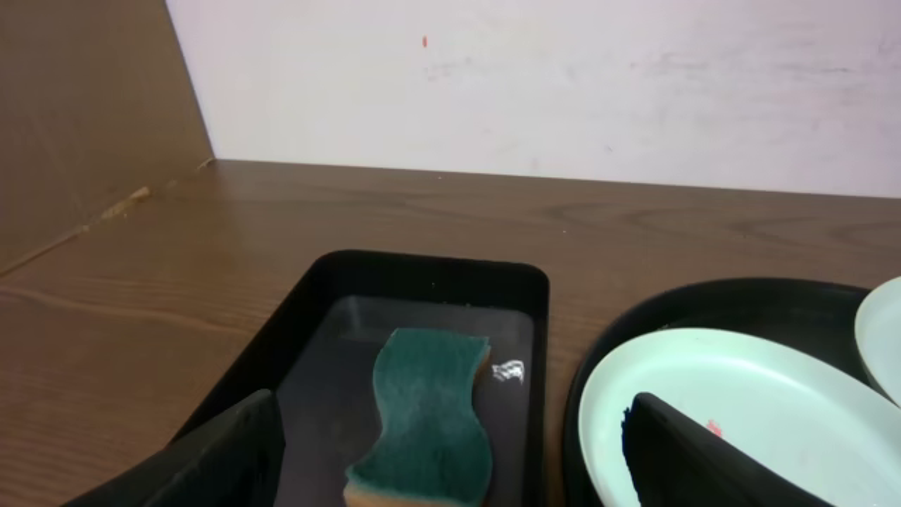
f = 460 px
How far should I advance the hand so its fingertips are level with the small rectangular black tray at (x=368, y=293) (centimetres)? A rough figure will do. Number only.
27
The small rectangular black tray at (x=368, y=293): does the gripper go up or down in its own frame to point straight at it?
down
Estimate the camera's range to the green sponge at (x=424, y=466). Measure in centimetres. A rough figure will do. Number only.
23
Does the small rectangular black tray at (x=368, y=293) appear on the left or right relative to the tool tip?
left
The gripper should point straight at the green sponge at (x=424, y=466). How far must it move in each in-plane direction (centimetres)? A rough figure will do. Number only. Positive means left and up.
(1, -13)
